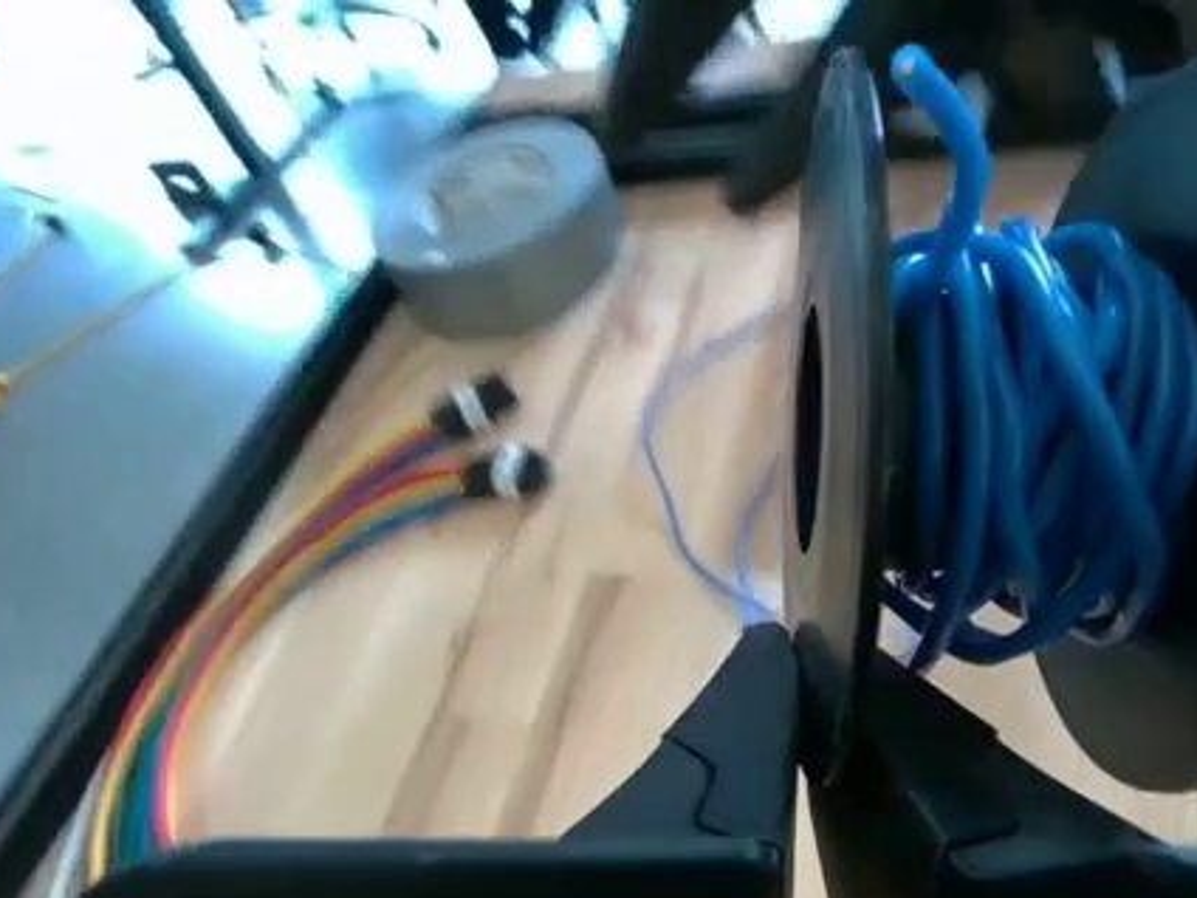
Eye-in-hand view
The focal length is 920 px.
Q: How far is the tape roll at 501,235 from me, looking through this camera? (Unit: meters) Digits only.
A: 0.474
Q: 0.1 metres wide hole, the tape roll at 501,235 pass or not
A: no
